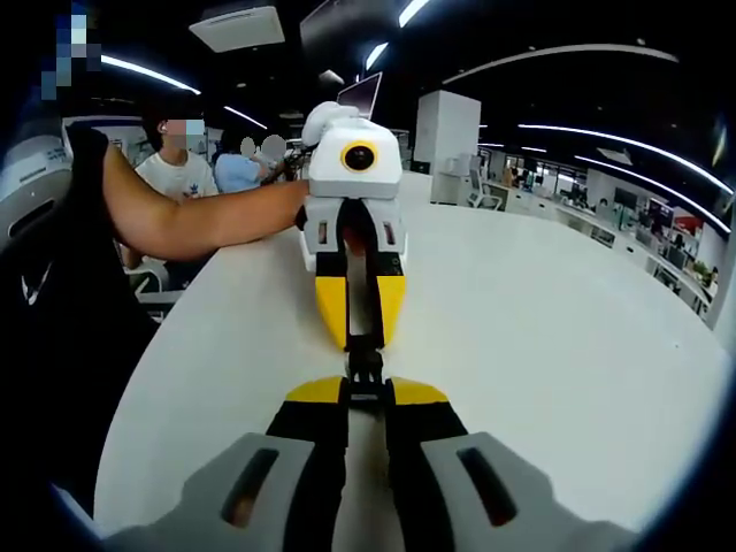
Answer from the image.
A string stretched from the point at x=529, y=169 to the point at x=254, y=349 would measure 620 centimetres.
From the lens, the point at x=450, y=114 is about 377 centimetres away.
The straight-line distance between the point at x=223, y=441 and the point at x=422, y=158 is 529 centimetres.
The range from the camera to the point at x=530, y=438 is 9 centimetres.
From the point at x=453, y=133 to the point at x=450, y=114 it is 42 centimetres.
